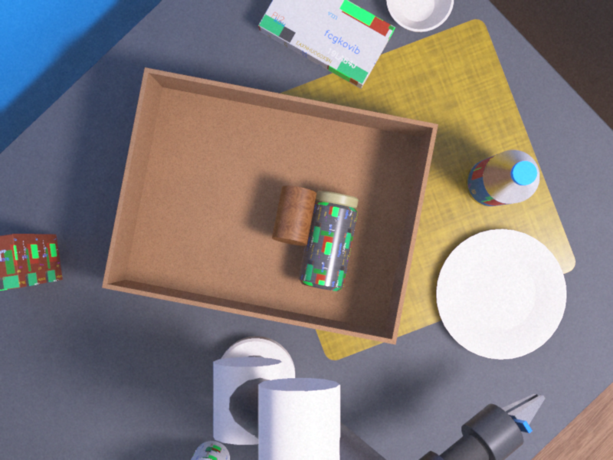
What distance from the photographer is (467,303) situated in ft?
4.21

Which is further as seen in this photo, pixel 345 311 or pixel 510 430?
pixel 345 311

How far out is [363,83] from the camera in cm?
127.4

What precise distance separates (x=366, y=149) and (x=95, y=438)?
58.4 cm

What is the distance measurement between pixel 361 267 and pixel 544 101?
14.37 inches

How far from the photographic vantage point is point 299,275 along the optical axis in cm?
124.7

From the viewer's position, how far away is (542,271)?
4.189ft

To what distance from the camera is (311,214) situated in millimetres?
1224

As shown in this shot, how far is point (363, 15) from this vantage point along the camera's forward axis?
1.25 metres

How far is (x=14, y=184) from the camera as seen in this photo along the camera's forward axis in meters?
1.29

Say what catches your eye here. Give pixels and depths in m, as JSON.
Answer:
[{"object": "box", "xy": [28, 260], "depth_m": 1.146}, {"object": "plate", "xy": [501, 294], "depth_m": 1.284}]

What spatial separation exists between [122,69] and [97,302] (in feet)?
1.14

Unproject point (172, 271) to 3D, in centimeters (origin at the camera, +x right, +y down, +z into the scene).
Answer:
(-19.8, 6.0, 128.5)

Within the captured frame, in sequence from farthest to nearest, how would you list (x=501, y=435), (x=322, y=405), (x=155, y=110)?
(x=155, y=110) → (x=501, y=435) → (x=322, y=405)

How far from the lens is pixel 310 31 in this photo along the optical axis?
4.107ft

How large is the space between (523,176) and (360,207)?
28.3 cm

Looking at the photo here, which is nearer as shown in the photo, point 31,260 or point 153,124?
point 31,260

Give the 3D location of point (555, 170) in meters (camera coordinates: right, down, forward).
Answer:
(0.367, -0.088, 1.290)
